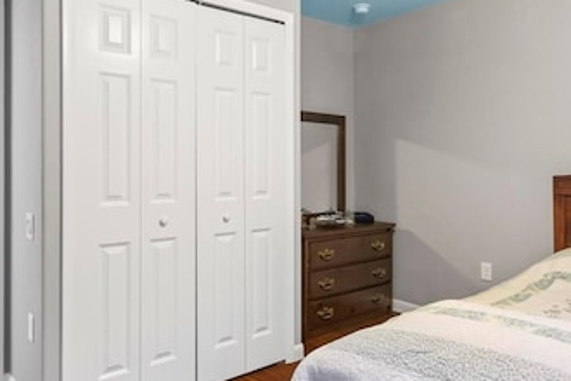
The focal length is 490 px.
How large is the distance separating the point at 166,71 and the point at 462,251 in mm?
2374

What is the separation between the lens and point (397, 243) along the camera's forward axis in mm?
3942

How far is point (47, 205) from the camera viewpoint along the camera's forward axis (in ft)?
6.89

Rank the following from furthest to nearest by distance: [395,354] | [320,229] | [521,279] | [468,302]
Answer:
[320,229]
[521,279]
[468,302]
[395,354]

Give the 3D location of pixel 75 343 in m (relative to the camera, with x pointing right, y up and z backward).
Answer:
(-0.92, -0.66, -2.19)

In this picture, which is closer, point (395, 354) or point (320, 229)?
point (395, 354)

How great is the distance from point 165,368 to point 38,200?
3.39 ft

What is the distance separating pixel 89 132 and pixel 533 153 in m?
2.62

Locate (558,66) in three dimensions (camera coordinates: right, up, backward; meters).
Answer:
(1.68, 0.77, -2.94)

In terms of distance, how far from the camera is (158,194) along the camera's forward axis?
2.43 meters

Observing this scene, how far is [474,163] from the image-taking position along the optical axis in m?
3.39

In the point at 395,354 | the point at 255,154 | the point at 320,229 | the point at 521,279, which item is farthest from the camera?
the point at 320,229

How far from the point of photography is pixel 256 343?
2.88 metres

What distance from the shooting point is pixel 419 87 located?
370 cm

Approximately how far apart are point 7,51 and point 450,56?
9.36ft

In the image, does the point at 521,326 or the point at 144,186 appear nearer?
the point at 521,326

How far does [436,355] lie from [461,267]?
87.3 inches

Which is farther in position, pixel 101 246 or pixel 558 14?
pixel 558 14

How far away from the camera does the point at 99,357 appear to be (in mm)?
2278

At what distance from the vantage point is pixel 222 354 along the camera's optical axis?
8.97 ft

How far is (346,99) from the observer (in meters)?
4.20

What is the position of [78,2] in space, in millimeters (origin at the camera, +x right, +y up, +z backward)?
(-916, 837, -2118)

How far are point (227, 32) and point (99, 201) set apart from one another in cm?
114
